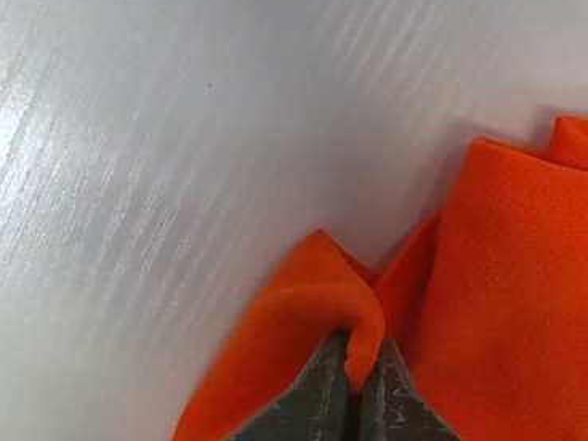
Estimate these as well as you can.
From the camera's point of view, is the point at (116, 165) or the point at (265, 417) farther away?
the point at (116, 165)
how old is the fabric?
can't tell from the photo
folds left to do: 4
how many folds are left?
4 folds
Can you tell how far the orange cloth near (350, 310) is from the camera?
5.9 in
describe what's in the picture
A dark gripper at the bottom edge is at a bunched piece of orange fabric lying on a smooth grey surface.
Camera distance of the point at (540, 315)?
6.4 in
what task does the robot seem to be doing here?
handling or folding fabric
